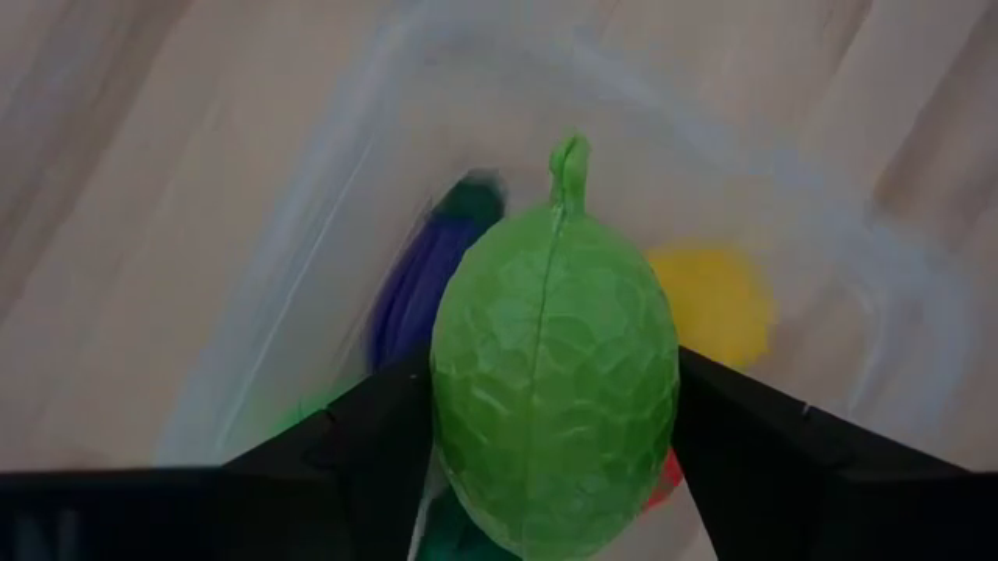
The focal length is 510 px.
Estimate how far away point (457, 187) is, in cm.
15.8
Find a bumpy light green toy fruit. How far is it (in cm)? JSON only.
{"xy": [554, 407], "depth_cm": 7.9}
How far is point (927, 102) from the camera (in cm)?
20.9
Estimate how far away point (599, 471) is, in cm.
8.2
